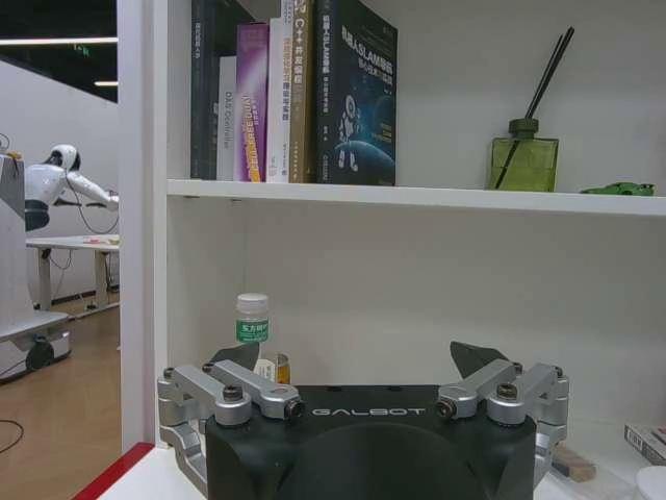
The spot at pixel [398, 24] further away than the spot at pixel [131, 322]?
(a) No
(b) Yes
a
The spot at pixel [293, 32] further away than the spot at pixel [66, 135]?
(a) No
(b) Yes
a
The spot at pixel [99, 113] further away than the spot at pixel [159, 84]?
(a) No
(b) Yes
b
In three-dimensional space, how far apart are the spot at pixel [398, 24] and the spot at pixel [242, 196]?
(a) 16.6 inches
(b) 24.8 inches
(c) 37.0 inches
a
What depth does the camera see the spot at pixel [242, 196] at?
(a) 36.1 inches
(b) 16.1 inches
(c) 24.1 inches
b
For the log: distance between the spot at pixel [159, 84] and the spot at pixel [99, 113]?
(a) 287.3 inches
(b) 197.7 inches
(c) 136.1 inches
b
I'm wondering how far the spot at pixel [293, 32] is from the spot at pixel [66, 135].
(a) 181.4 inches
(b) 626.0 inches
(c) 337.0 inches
a
